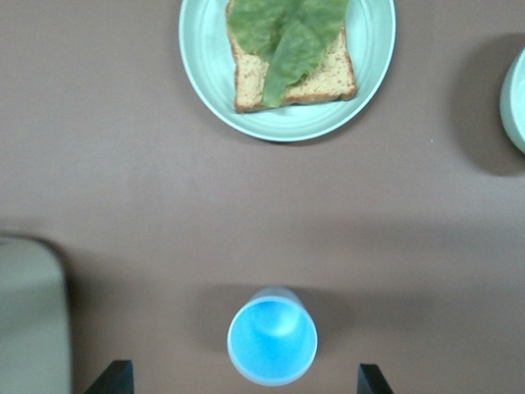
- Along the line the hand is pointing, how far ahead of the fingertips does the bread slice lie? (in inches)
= 8.2
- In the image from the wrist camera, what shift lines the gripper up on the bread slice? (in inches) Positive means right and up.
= (+2.6, +7.5)
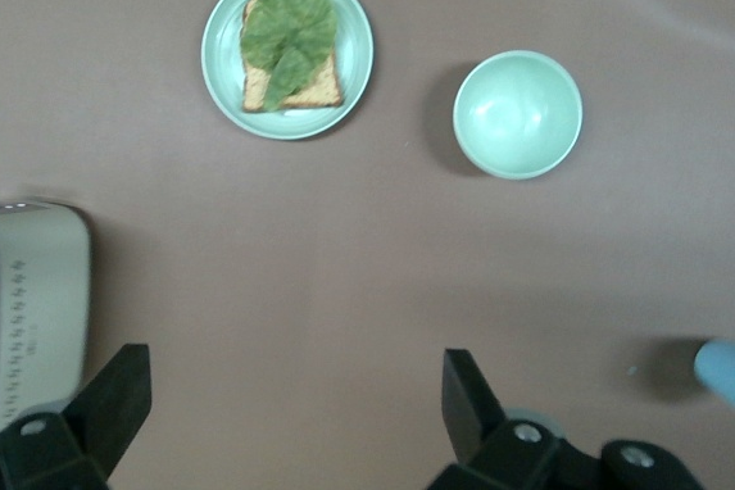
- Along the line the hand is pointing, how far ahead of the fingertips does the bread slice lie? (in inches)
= 16.7
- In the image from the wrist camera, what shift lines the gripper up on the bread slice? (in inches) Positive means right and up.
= (+0.1, +5.3)
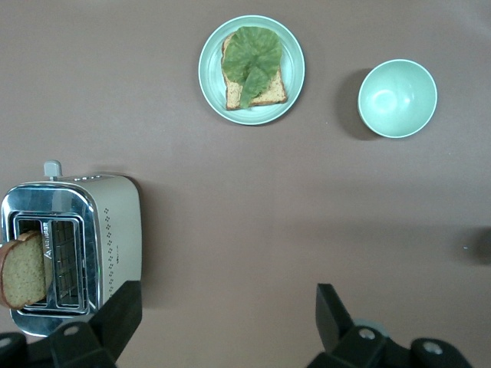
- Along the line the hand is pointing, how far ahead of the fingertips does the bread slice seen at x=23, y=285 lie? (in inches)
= 10.3
